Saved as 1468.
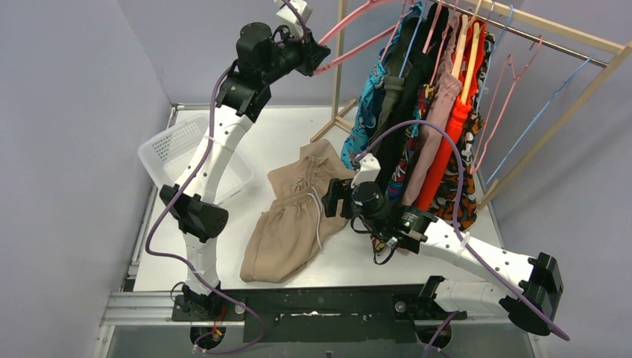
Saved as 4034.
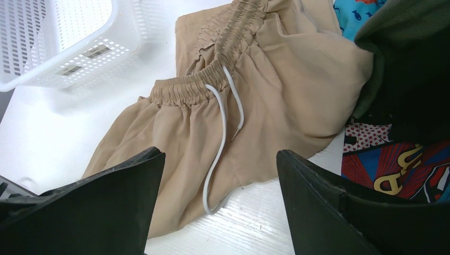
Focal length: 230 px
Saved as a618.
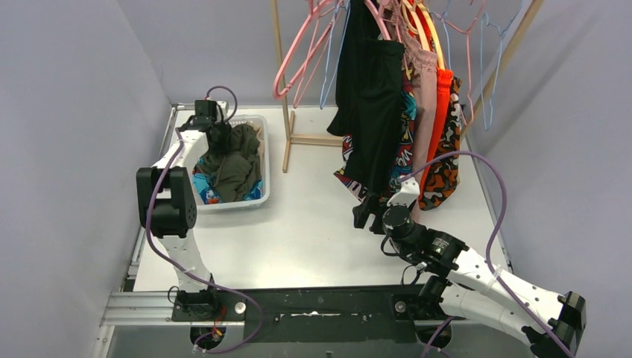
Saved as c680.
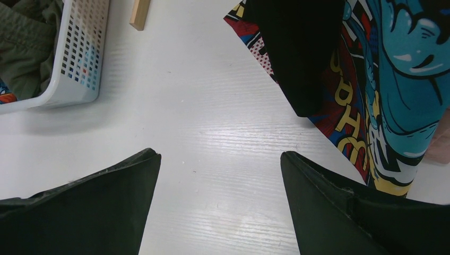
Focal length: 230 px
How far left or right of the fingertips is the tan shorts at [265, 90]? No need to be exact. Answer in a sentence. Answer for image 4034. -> Centering the tool tip on the tan shorts at [265, 90] calls for a sideways translation of 6 centimeters right.
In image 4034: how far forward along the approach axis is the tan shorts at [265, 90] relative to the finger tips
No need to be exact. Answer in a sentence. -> In the gripper's forward direction, the gap from the tips to the tan shorts at [265, 90] measures 15 centimeters.
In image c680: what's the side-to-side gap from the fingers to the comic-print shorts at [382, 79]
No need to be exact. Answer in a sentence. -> With respect to the gripper tips, the lateral displacement of the comic-print shorts at [382, 79] is 9 centimeters right.
